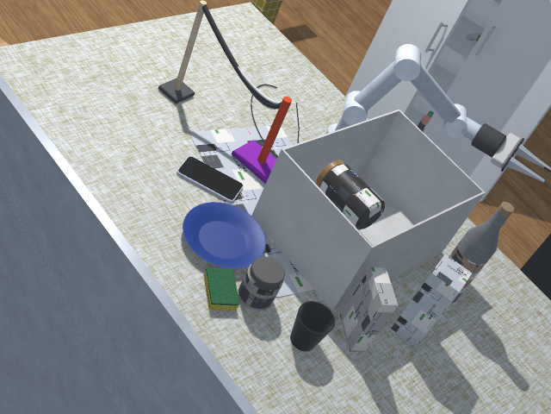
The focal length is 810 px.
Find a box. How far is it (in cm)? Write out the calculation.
Position in the image: (431, 300)
Edges: (418, 291), (444, 310)
Span in the image = √((444 − 418)² + (310 − 291)²) = 32 px
Real span ≈ 6.5 cm
Depth = focal length × real span / span in the image = 810 × 6.5 / 32 = 164.5 cm
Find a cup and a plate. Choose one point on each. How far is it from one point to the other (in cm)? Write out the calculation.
Cup: pixel (312, 321), depth ≈ 170.8 cm
Plate: pixel (224, 235), depth ≈ 183.1 cm
Difference in the image plane ≈ 26.2 cm
Depth difference = 183.1 − 170.8 = 12.3 cm
Straight-line distance = √(difference in the image plane² + depth difference²) = √(26.2² + 12.3²) = 28.9 cm
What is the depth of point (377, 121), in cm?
196.2
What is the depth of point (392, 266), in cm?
183.2
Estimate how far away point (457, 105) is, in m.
2.236
